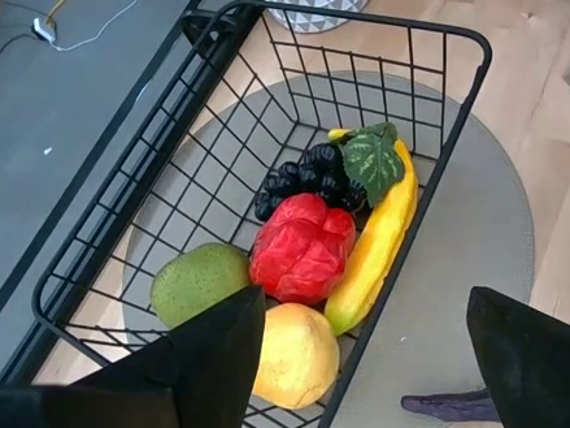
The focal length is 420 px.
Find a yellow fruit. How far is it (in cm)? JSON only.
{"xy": [299, 355], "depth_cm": 26.3}
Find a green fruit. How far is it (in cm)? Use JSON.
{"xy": [203, 275], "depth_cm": 31.4}
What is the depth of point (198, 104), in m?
0.456
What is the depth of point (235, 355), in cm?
8.8
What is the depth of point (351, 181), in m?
0.333
